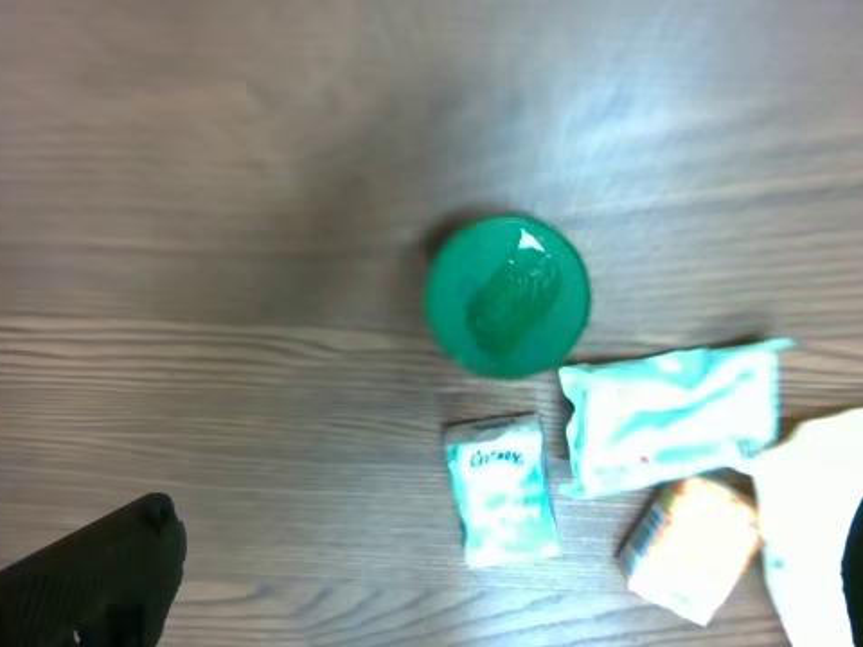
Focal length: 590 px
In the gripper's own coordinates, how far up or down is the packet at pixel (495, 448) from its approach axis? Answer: In the end effector's frame, the vertical correction needed to align with the packet at pixel (495, 448) is 11.6 cm down.
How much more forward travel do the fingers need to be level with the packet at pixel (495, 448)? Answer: Moving straight along its axis, the tool tip reaches the level of the packet at pixel (495, 448) after 17.0 cm.
